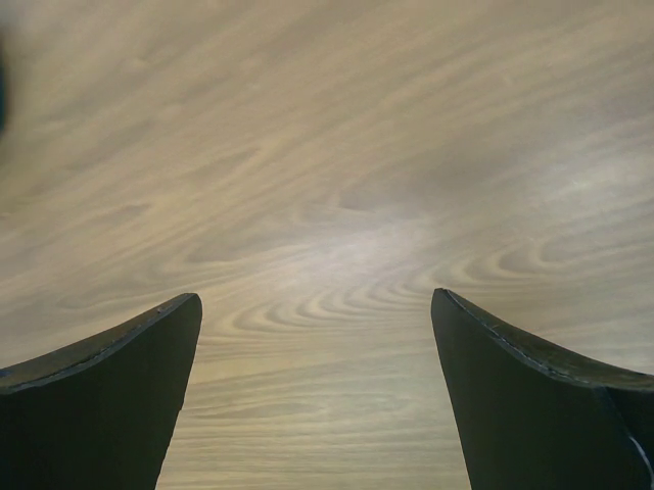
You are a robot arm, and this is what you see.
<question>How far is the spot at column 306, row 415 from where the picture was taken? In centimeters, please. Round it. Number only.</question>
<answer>30</answer>
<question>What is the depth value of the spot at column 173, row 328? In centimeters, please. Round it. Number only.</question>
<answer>12</answer>
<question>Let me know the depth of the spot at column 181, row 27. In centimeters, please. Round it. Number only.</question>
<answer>38</answer>
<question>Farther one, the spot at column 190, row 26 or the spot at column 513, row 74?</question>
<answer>spot at column 190, row 26</answer>
